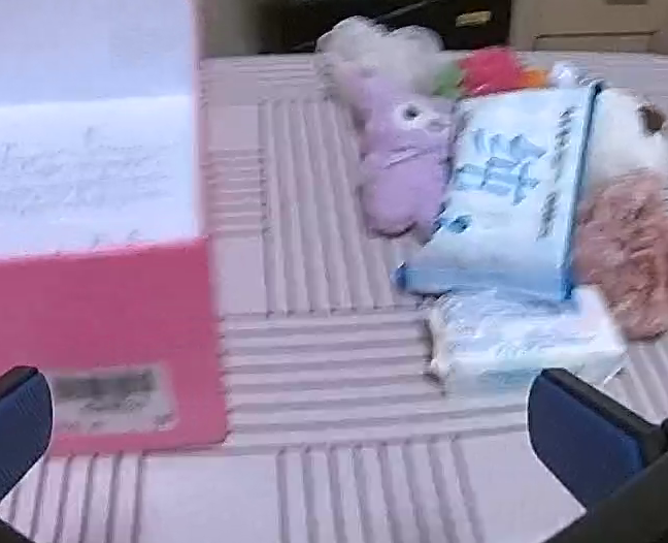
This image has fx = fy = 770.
Question: ok so the white panda plush at x=630, y=131 and the striped table at x=326, y=487, which one is further away from the camera in this shot
Use a full sentence.
Answer: Ranking the white panda plush at x=630, y=131 and the striped table at x=326, y=487 by depth, the farther comes out as the white panda plush.

Question: Please estimate how far the white panda plush at x=630, y=131 lies from the purple plush at x=403, y=157. Use a full sentence.
Answer: The direct distance between the white panda plush at x=630, y=131 and the purple plush at x=403, y=157 works out to 121 mm.

Question: what is distance of the large blue tissue pack at x=511, y=203 to the camera
Use a full sentence.
Answer: Relative to the camera, the large blue tissue pack at x=511, y=203 sits at a depth of 347 mm.

Question: Camera-wise, the purple plush at x=403, y=157 or the small tissue pack at x=522, y=345, which is closer? Use a full sentence.
Answer: Checking the purple plush at x=403, y=157 against the small tissue pack at x=522, y=345, the one with less depth is the small tissue pack.

Question: Could you tell me how far apart the pink floral cloth at x=635, y=250 and the large blue tissue pack at x=511, y=203 really are? Use a full sentence.
Answer: The segment joining the pink floral cloth at x=635, y=250 and the large blue tissue pack at x=511, y=203 has a length of 64 mm.

